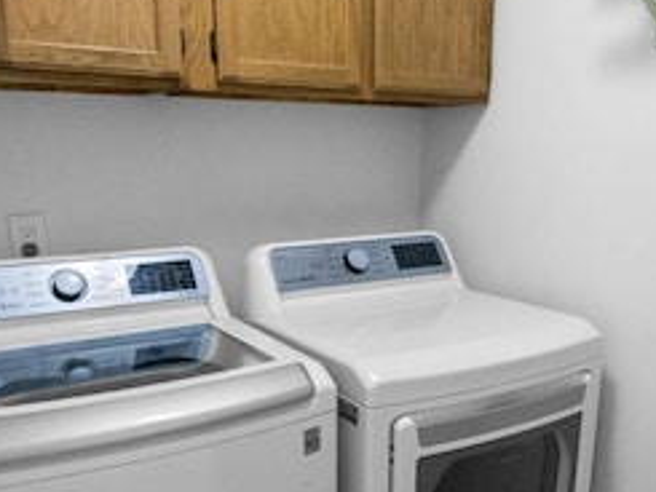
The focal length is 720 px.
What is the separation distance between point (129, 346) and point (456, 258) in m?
1.10

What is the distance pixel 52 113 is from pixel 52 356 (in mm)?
651

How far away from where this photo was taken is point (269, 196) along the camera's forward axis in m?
2.19

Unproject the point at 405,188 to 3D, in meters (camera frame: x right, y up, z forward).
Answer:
(0.26, 0.18, 2.43)

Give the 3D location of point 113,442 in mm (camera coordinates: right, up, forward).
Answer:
(-345, -323, 1158)

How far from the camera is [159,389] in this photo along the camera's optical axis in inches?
49.2

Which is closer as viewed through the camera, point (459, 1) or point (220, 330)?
point (220, 330)

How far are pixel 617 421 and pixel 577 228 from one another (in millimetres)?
517

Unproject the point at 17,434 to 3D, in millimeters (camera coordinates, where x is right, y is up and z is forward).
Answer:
(-479, -297, 1118)

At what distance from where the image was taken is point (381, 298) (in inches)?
77.8

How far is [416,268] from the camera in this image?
2.10 m

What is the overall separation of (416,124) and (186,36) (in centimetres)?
97

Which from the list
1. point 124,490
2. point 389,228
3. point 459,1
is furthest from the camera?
point 389,228

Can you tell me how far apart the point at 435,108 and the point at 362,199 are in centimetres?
36

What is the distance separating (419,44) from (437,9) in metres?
0.11

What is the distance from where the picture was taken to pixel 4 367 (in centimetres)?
149

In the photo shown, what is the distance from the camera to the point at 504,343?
61.3 inches

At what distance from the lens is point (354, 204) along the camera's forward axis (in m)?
2.34

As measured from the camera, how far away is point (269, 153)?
2.17 meters

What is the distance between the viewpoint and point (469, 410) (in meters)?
1.46

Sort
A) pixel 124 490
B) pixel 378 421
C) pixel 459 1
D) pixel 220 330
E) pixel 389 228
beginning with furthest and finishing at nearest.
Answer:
pixel 389 228 → pixel 459 1 → pixel 220 330 → pixel 378 421 → pixel 124 490

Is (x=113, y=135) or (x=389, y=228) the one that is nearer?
(x=113, y=135)

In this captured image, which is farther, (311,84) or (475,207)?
(475,207)
